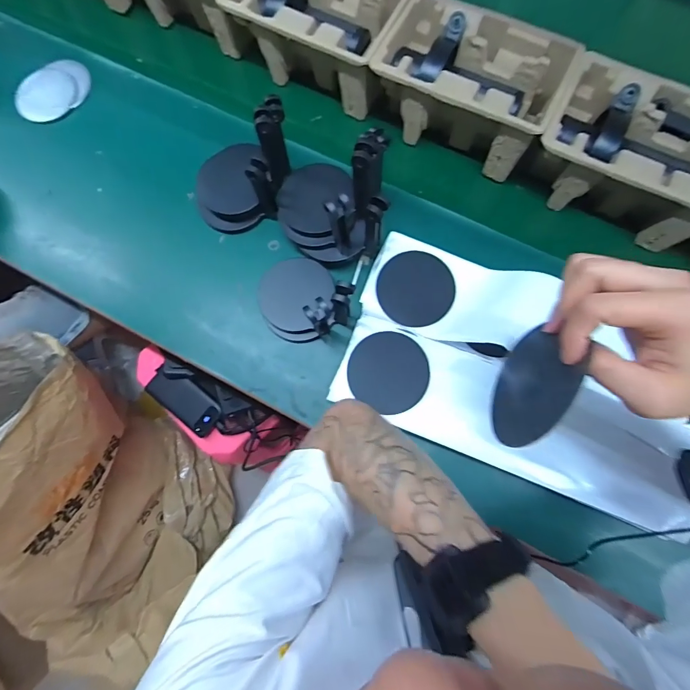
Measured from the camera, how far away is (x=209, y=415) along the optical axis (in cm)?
72.2

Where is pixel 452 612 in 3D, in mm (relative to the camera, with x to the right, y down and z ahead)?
(58, 146, 207)

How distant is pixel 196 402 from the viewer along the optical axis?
28.75 inches

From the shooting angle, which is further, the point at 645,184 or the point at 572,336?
the point at 645,184

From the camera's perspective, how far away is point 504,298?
1.374 ft

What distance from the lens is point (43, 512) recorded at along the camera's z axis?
0.664m

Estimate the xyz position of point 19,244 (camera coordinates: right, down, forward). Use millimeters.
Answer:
(-466, -144, 545)

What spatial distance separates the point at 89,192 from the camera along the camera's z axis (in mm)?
553

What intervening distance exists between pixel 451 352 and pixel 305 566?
29.9cm

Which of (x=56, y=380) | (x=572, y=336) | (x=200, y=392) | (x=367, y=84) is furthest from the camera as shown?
(x=200, y=392)

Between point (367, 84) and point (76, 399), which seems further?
point (76, 399)

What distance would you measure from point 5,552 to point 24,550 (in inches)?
1.17

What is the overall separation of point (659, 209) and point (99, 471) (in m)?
1.014

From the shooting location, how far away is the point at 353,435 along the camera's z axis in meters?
0.299

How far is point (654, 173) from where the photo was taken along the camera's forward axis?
420 millimetres

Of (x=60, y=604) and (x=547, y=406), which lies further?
(x=60, y=604)

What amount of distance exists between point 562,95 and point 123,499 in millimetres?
1146

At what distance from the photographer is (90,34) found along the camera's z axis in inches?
28.21

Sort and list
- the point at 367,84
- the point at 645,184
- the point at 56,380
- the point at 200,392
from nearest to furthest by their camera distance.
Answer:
the point at 645,184 → the point at 367,84 → the point at 56,380 → the point at 200,392

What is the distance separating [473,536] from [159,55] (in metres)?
0.863

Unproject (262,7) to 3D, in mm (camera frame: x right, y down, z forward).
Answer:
(-110, -449, 507)

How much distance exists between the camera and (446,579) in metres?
0.212

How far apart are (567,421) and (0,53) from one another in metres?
0.981
